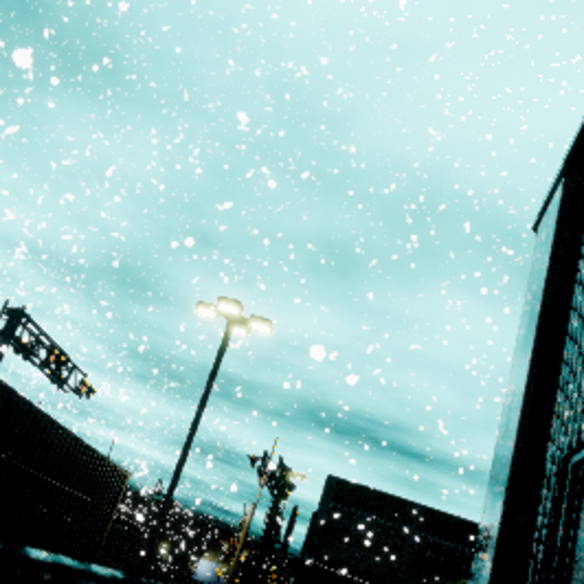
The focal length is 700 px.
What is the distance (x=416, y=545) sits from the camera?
6593 cm

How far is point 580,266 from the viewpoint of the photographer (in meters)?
5.83

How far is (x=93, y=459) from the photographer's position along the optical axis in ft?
51.1

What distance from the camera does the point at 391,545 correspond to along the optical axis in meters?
65.9

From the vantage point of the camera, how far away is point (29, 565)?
3.11 feet

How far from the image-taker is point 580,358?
504cm

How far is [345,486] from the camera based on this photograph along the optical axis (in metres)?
68.2

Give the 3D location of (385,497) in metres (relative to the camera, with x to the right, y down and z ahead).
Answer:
(7.92, 18.82, 67.65)

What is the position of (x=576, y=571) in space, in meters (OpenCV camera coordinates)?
(1.58, 1.60, 4.40)

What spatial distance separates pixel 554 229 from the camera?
6.09 meters

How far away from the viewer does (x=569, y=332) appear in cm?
561

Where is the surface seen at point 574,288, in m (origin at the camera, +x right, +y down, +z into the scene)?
(2.09, -0.04, 5.81)
